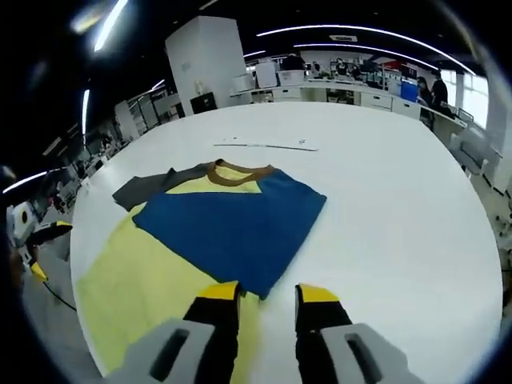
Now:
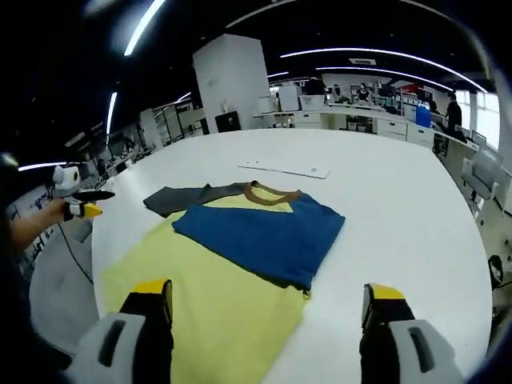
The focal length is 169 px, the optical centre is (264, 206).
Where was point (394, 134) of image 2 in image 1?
[378, 107]
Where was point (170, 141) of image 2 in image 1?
[146, 130]
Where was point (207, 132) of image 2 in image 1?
[183, 116]
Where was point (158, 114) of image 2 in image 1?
[132, 105]
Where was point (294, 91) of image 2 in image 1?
[272, 68]
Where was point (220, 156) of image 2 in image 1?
[192, 136]
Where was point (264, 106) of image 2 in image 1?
[240, 85]
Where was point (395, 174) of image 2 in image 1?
[390, 143]
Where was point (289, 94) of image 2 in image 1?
[266, 71]
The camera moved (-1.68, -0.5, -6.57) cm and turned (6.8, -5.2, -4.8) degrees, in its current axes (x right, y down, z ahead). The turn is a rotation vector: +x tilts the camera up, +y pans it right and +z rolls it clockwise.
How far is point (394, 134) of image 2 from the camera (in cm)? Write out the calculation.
Match in image 1: (378, 107)
Lens distortion: too large to triangulate
Estimated depth ≈ 146.4 cm
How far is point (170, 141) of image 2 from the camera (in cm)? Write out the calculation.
Match in image 1: (146, 130)
Lens distortion: too large to triangulate
Estimated depth ≈ 515.1 cm
